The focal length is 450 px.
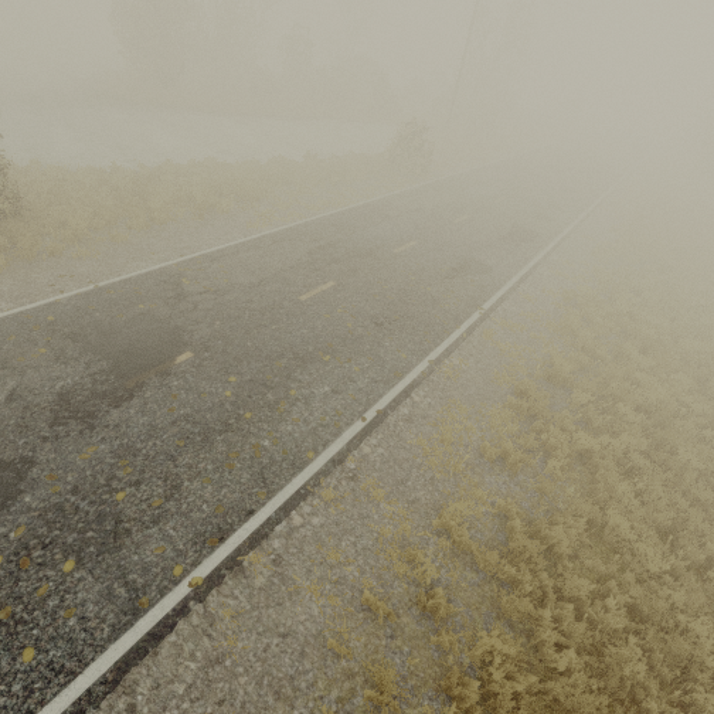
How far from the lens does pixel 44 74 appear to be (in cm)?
2983

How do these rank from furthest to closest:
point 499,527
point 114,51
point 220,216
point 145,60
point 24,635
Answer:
1. point 114,51
2. point 145,60
3. point 220,216
4. point 499,527
5. point 24,635

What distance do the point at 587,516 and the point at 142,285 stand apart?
35.6ft

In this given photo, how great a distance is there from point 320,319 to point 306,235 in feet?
17.3

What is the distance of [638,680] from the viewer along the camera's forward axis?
6.26 m

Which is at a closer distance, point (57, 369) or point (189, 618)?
point (189, 618)

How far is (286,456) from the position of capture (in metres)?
7.71

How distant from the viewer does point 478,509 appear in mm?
7938

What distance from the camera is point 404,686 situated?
18.0 ft

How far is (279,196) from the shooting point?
18721 millimetres

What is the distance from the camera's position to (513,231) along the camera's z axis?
20015 mm

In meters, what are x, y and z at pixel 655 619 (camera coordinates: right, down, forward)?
(4.45, 3.95, 6.95)

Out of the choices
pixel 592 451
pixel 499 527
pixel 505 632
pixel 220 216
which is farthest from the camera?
pixel 220 216

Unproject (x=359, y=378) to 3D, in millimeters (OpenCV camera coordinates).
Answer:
(18, 485, 9804)

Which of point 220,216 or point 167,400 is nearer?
point 167,400

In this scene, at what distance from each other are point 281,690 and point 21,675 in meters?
2.82

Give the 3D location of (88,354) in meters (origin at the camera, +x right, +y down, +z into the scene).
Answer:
(-5.25, -0.04, 8.55)

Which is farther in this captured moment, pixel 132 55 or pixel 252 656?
pixel 132 55

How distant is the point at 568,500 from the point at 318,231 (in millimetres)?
11425

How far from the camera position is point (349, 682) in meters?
5.39

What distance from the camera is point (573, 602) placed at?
23.3 feet
